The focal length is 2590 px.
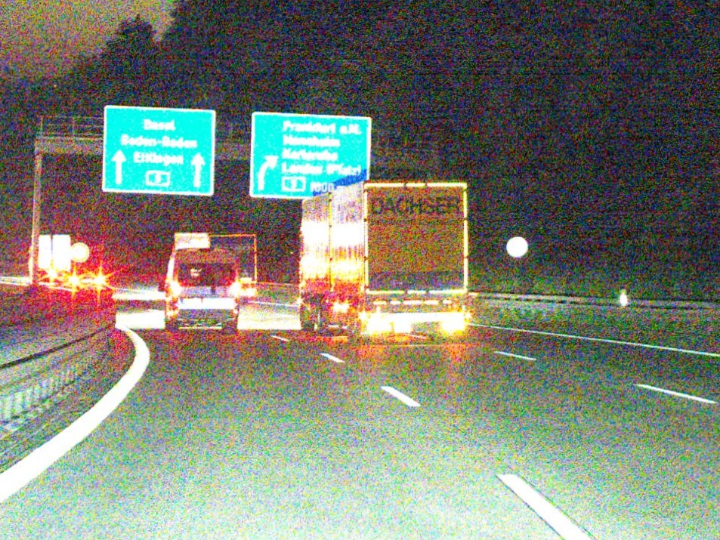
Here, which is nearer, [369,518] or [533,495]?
[369,518]

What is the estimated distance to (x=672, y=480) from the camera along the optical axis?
66.0 ft

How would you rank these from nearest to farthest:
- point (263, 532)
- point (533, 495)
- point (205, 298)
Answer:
point (263, 532) → point (533, 495) → point (205, 298)

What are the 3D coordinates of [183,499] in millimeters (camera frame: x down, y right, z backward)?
(1625, -1255, -18401)

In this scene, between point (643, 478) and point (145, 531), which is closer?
point (145, 531)

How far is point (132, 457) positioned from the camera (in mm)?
23211

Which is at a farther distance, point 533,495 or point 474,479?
point 474,479

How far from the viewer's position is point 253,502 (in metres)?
18.3

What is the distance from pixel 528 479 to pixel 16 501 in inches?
165

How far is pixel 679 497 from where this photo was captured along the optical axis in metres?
18.5

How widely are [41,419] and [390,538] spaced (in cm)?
1328

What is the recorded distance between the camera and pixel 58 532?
1616 cm

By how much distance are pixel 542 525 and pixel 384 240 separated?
4523 centimetres

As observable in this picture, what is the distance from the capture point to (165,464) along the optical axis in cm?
2215

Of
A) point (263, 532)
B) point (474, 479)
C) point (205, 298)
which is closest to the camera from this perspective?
point (263, 532)

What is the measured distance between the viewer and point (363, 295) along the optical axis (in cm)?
7114

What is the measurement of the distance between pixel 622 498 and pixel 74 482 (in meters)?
4.37

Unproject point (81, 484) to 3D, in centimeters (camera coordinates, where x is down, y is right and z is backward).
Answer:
(164, -215, -1998)

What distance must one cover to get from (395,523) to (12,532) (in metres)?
2.48

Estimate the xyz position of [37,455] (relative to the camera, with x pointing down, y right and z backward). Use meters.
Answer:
(1.66, -2.90, -23.29)

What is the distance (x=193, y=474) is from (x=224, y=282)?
5517 centimetres

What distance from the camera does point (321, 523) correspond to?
16703 millimetres

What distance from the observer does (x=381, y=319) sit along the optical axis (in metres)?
62.0
